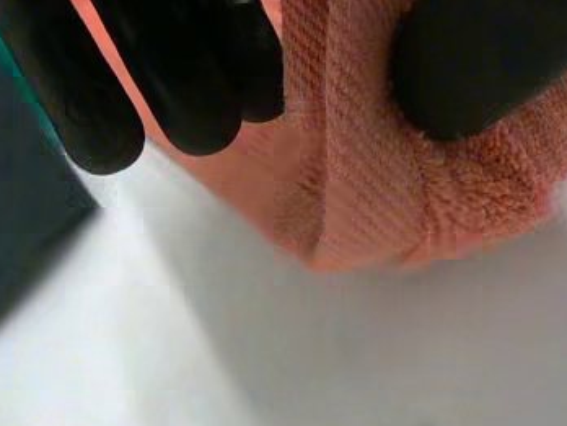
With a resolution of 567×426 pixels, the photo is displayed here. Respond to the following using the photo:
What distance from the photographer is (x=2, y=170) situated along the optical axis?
22.1 cm

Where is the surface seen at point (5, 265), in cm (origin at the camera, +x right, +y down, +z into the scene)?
(-9.4, 1.8, 21.8)

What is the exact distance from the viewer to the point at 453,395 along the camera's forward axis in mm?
134

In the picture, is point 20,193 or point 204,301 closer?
point 204,301

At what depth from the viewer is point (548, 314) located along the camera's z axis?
0.438ft

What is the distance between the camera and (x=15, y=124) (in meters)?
0.225

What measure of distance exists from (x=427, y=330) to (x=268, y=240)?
5.5cm

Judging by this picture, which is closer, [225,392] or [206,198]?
[225,392]

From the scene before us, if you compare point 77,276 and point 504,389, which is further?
point 77,276

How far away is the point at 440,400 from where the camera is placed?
13.5cm

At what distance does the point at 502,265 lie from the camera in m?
0.144

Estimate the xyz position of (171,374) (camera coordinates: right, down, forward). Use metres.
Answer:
(-0.030, 0.042, 0.172)

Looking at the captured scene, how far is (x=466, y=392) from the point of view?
0.437 ft

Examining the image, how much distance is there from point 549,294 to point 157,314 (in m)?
0.106

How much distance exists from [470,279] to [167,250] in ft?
0.311

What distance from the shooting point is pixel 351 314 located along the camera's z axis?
155 millimetres

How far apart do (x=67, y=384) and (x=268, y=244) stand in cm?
7.1

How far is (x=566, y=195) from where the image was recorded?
14.5cm

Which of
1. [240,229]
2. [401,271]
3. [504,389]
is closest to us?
[504,389]

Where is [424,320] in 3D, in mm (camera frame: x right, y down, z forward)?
(31, 24, 145)

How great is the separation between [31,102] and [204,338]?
118mm

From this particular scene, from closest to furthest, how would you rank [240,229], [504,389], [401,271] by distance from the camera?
[504,389] → [401,271] → [240,229]

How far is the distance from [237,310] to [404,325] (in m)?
0.047
